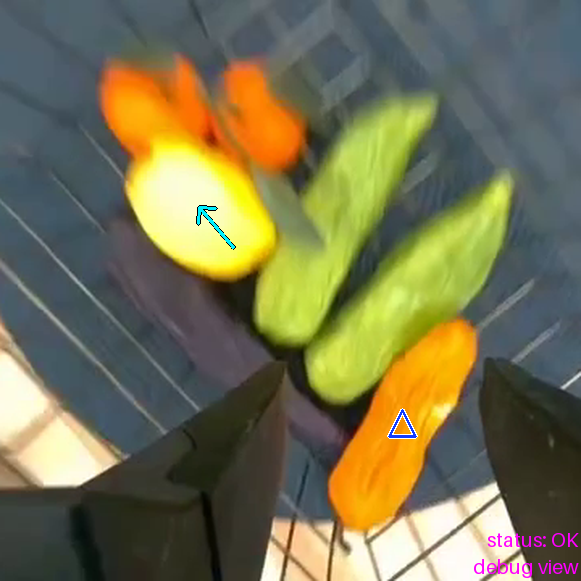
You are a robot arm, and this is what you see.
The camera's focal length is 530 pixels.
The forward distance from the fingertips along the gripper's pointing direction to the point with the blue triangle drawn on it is 115 mm.
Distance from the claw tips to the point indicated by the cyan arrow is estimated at 135 mm.
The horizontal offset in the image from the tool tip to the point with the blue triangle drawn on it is 21 mm to the right.
